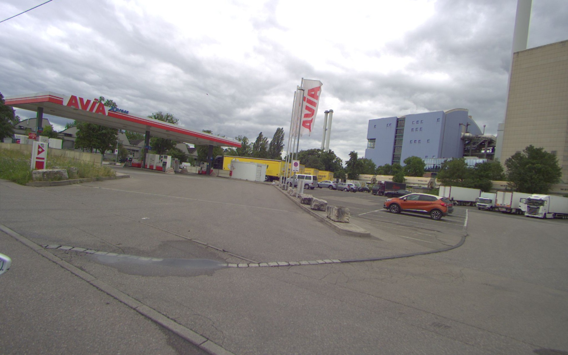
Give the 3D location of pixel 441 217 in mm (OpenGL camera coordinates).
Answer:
(10024, -1973, -18747)

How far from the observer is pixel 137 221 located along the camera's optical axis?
7.26 m

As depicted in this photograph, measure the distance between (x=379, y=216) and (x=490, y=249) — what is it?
8.07 meters

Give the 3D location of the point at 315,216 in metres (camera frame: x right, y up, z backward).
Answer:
(1.33, -1.30, -12.70)

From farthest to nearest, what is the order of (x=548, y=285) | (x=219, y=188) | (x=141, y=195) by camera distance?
(x=219, y=188) > (x=141, y=195) > (x=548, y=285)

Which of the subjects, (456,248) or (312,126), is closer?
(456,248)

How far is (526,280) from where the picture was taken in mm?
5898

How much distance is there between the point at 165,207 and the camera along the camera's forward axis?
9.72 metres

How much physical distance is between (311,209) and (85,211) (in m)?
9.40

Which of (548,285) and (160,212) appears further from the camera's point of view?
(160,212)

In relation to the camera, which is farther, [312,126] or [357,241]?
[312,126]

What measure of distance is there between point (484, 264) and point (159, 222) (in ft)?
26.3

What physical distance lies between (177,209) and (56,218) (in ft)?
11.3

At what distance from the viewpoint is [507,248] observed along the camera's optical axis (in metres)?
11.0

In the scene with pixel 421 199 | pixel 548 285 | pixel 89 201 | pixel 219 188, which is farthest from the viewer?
pixel 219 188

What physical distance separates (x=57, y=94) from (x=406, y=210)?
28.4 m

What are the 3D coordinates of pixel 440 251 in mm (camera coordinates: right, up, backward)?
(4277, -1734, -8021)

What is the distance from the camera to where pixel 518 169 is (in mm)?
69461

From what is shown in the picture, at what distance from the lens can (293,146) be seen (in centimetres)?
2655

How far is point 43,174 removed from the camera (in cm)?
1132

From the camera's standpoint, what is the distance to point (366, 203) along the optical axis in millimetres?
25907

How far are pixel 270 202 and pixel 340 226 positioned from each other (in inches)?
293

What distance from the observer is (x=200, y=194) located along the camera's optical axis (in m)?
15.8
